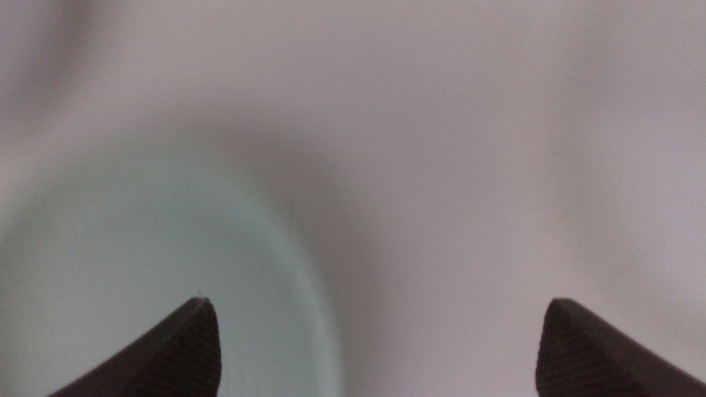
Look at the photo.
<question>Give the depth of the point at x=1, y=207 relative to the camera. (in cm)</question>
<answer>24.1 cm</answer>
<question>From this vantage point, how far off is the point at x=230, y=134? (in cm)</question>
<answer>22.4 cm</answer>
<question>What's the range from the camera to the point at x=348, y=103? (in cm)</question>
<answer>21.7 cm</answer>
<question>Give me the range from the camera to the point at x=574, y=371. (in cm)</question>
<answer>10.2 cm</answer>
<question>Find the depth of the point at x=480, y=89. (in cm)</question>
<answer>20.6 cm</answer>
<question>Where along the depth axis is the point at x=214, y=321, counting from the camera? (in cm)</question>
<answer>11.7 cm</answer>
